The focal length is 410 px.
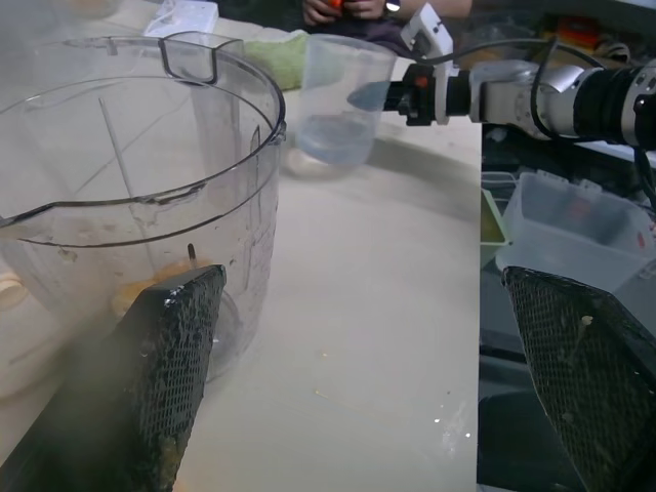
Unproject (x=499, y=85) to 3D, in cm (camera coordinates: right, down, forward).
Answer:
(17.1, -15.6, 38.9)

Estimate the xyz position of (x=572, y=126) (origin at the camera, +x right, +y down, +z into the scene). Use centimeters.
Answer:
(21.6, -10.4, 34.6)

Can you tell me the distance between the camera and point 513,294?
0.312ft

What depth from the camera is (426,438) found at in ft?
0.818

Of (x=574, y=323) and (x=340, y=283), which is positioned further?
(x=340, y=283)

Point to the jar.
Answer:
[132, 194]

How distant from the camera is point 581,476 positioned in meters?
0.069

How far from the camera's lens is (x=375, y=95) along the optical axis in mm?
396

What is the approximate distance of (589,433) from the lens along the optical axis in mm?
67

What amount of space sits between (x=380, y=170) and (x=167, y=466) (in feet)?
1.322

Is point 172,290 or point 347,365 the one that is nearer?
point 172,290

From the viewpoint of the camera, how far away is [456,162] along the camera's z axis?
0.472 metres

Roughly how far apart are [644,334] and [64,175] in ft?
0.793

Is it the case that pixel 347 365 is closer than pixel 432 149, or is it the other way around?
pixel 347 365

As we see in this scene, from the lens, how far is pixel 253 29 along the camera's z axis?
2.280 ft

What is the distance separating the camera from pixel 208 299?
87 mm

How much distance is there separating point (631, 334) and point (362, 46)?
374 mm

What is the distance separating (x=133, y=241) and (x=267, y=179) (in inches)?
2.14
